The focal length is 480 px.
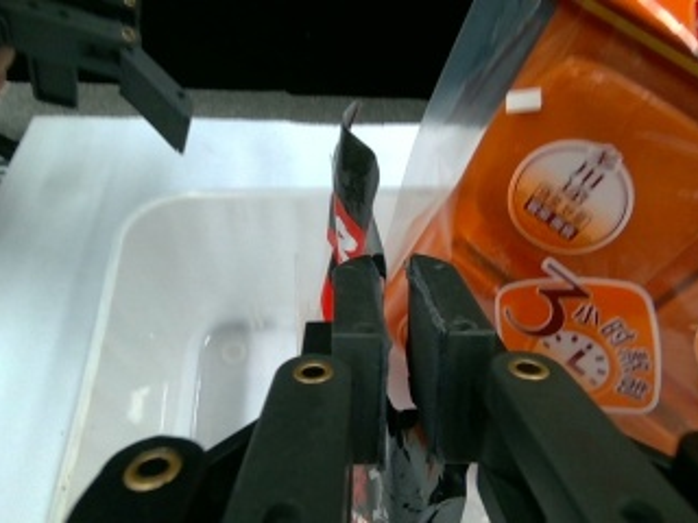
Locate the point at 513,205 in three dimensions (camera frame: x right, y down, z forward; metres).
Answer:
(0.054, -0.018, 0.154)

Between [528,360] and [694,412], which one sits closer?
[528,360]

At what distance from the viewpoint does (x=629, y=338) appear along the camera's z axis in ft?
0.484

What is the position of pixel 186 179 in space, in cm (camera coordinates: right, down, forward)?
(-10.7, -5.4, 31.5)

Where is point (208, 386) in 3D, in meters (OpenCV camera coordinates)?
(-0.070, 0.062, 0.235)

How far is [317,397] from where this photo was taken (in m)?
0.063

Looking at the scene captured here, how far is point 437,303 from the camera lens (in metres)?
0.085

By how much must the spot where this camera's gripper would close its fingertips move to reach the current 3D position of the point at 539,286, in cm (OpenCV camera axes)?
(5.5, 0.2, 4.6)

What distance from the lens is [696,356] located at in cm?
13.8

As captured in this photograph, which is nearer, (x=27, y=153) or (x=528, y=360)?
(x=528, y=360)

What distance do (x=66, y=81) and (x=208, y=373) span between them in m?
0.148

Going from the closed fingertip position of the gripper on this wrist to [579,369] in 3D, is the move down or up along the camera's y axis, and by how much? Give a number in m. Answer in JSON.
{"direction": "down", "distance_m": 0.030}

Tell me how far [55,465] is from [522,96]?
0.239 metres

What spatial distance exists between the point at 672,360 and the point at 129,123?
0.350 metres

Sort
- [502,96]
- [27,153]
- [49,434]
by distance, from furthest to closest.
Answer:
[27,153], [49,434], [502,96]

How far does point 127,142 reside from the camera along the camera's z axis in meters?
0.331

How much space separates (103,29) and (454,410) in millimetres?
204

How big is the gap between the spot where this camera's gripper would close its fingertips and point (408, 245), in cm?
9.3

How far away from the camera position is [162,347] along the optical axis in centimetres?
20.4

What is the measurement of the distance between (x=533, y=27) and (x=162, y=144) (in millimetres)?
271

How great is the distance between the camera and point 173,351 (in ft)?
0.713

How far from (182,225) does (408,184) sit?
0.305 feet

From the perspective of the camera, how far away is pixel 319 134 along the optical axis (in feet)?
1.139

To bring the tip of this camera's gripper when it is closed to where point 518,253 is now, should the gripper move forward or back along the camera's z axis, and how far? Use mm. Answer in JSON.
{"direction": "forward", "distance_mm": 48}

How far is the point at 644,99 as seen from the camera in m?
0.121

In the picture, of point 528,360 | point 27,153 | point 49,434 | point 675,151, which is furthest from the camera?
point 27,153

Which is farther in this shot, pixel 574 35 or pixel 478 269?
pixel 478 269
